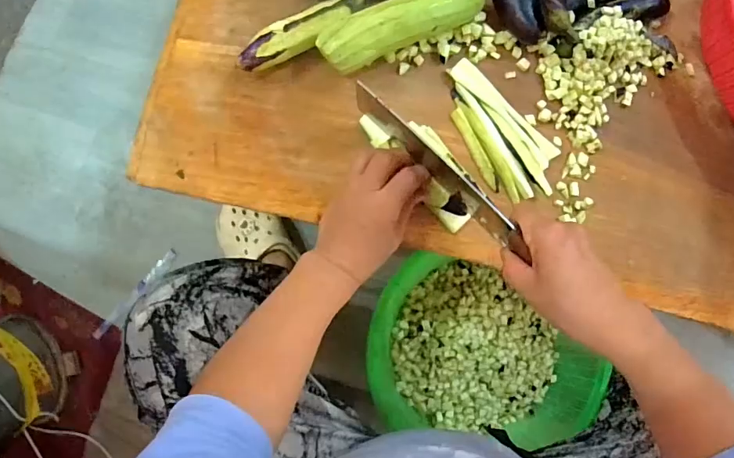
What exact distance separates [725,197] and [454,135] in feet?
1.340

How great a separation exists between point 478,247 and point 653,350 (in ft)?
0.765

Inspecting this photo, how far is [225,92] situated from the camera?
0.463 m

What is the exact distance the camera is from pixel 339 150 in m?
0.473

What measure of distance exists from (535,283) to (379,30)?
265 millimetres

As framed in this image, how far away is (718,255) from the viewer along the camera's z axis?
52.7 centimetres

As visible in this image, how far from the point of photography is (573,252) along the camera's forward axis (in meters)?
0.321

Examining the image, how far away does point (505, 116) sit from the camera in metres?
0.482

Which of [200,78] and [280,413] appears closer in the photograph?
[280,413]

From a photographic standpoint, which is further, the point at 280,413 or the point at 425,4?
the point at 425,4

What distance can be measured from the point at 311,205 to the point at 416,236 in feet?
0.352

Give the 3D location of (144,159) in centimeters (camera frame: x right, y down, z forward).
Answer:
(-22.6, -7.5, 45.1)

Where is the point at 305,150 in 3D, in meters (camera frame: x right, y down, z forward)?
(-0.061, -0.078, 0.470)

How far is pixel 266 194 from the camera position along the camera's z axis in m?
0.468

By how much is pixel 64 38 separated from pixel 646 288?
1116 mm

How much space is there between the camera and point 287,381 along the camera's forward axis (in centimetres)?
36.8

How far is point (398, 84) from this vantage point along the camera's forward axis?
48.2cm

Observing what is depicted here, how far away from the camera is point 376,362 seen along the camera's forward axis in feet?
1.909

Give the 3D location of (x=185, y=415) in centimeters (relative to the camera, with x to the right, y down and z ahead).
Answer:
(-12.5, 12.6, 29.6)

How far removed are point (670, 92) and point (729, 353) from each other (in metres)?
0.790
